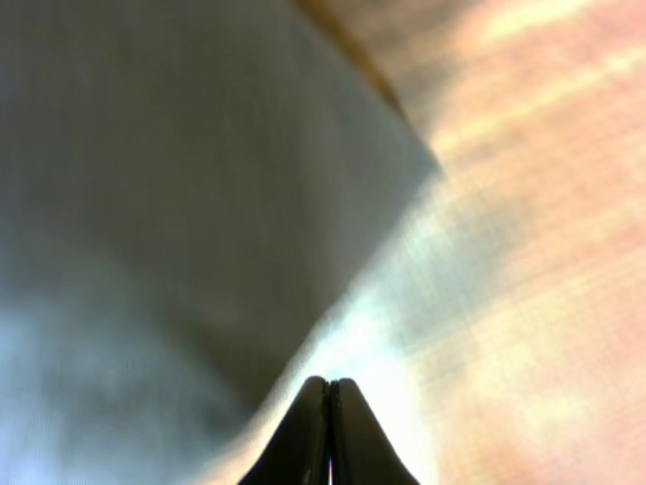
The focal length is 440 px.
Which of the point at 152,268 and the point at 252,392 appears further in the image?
the point at 252,392

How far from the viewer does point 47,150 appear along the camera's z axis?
3.02 inches

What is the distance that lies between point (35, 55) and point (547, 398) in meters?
0.165

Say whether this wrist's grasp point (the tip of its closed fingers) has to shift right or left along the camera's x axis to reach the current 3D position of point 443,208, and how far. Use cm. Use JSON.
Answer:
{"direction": "right", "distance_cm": 2.5}

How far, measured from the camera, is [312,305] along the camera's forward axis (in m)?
0.106

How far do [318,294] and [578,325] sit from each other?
0.260 ft

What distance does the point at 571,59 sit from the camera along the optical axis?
0.259 feet

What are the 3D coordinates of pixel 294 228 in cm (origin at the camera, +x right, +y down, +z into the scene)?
(-0.6, -0.3, 9.3)

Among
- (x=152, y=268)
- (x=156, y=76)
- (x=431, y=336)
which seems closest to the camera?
(x=156, y=76)

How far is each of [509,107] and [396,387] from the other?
0.275 feet

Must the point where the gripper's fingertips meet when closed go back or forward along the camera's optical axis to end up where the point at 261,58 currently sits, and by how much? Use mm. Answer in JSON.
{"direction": "back", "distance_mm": 22}

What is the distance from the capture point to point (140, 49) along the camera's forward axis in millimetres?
69

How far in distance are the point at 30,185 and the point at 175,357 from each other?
0.052 meters

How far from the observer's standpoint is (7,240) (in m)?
0.086

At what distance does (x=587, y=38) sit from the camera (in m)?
0.077

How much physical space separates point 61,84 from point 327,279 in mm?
63

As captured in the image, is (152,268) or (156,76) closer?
(156,76)

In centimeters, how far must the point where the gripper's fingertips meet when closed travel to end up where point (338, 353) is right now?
2.2

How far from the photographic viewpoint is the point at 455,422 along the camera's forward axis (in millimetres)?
145

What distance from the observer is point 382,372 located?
0.124 meters

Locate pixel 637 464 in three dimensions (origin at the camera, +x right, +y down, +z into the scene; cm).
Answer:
(13.8, 9.7, 18.9)

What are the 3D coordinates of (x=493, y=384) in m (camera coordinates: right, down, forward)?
(0.053, 0.044, 0.136)

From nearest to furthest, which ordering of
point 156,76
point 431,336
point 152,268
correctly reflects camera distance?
point 156,76 → point 152,268 → point 431,336

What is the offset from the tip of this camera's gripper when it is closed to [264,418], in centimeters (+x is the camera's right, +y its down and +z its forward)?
(-1.8, 1.7, 3.4)

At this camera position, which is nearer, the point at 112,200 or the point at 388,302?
the point at 112,200

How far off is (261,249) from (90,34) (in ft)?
0.161

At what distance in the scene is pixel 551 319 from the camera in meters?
0.122
